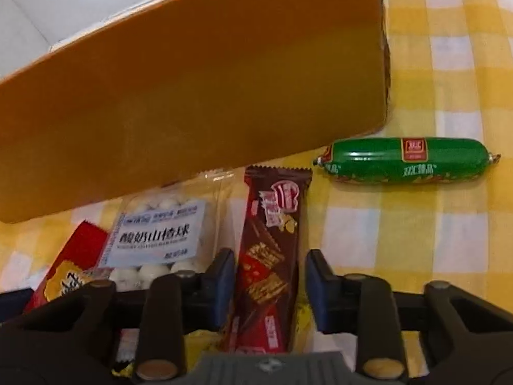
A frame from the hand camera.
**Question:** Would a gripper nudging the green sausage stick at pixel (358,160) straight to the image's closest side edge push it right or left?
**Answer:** Right.

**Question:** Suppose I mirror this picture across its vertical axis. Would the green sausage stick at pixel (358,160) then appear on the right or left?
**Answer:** Left.

